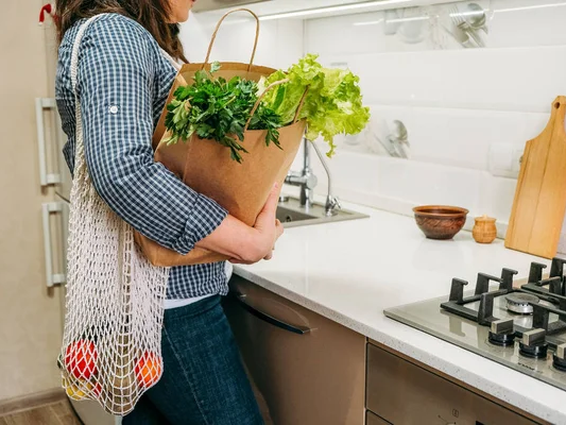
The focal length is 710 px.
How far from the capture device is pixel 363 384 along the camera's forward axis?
1318 mm

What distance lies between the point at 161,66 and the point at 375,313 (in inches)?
22.9

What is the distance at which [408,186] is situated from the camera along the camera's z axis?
2.20 metres

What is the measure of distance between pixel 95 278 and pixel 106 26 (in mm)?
427

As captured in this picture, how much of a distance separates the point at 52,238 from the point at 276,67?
107 cm

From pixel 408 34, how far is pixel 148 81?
120 centimetres

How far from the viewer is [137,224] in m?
1.14

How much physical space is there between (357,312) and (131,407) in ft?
1.45

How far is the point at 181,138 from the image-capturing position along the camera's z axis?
1.09m

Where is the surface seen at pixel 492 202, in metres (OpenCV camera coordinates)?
(0.57, -0.03, 1.93)

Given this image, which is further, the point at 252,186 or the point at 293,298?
the point at 293,298

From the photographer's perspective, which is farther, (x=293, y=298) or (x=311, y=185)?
(x=311, y=185)

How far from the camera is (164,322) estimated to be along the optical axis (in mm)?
1316

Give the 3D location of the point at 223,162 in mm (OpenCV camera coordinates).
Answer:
(-96, -82, 1145)

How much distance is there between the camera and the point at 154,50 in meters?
1.19

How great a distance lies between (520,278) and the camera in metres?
1.52

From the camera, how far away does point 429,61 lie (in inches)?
81.3

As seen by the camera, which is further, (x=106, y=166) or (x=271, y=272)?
(x=271, y=272)

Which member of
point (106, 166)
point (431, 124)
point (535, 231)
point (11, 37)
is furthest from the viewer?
point (11, 37)

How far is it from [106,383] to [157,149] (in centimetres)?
44

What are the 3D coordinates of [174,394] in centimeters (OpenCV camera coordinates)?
(-21, 35, 136)

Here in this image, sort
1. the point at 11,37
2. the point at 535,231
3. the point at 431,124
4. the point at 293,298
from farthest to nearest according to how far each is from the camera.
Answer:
the point at 11,37, the point at 431,124, the point at 535,231, the point at 293,298

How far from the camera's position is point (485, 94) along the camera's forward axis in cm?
191
